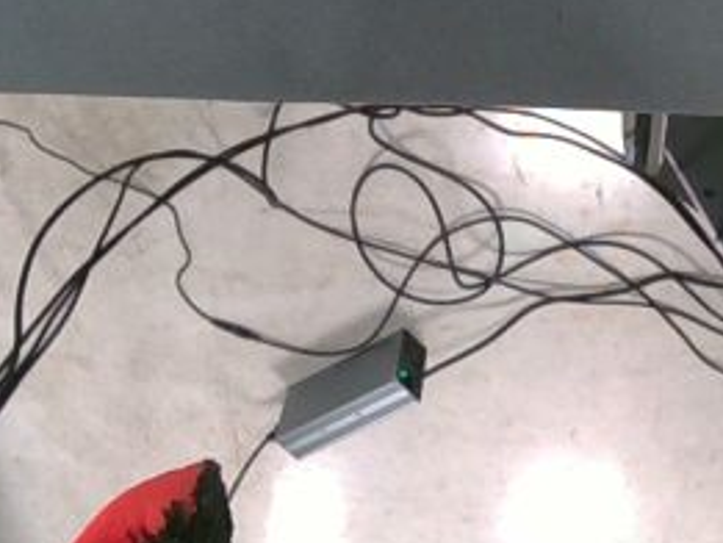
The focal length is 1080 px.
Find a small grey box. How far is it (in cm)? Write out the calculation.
Location: (350, 397)
Edge pixels: (268, 436), (426, 354)
Span in pixels = sqrt((426 - 268)^2 + (436 - 354)^2) = 178 px
Real span: about 23.5 cm
Distance from the camera = focal length * real span / span in pixels = 1080 * 23.5 / 178 = 142.6 cm
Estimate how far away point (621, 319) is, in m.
1.396
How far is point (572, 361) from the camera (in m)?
1.441
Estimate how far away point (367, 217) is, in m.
1.312
